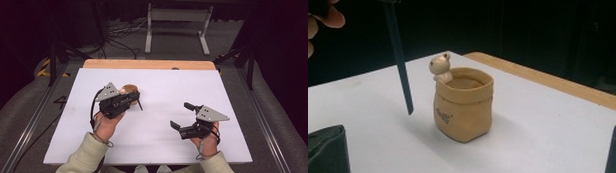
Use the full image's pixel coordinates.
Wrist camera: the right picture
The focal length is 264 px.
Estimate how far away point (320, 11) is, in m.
0.217
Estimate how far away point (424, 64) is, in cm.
61.4
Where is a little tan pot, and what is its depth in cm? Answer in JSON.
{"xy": [464, 103], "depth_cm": 31.8}
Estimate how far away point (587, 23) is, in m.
1.399
